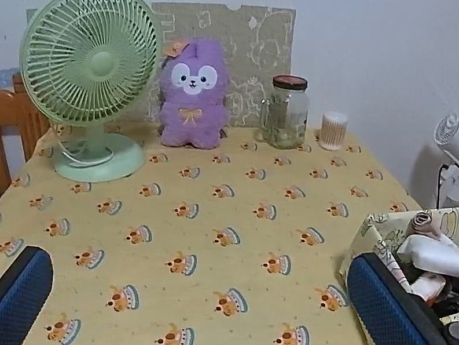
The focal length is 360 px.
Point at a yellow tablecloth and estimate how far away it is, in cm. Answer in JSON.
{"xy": [194, 236], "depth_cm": 47.2}
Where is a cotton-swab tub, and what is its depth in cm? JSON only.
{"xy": [334, 129], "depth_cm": 71.9}
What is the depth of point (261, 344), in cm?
31.4
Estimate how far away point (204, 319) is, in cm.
34.5
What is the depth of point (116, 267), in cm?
41.1
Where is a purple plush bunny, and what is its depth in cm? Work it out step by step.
Pixel: (194, 95)
Endpoints: (194, 39), (194, 147)
Size in the image = 147 - 39 = 108 px
Actual size: about 22.7 cm
Depth = focal length * actual size / size in the image = 360 * 22.7 / 108 = 75.7 cm
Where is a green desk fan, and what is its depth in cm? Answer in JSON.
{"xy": [90, 73], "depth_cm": 47.6}
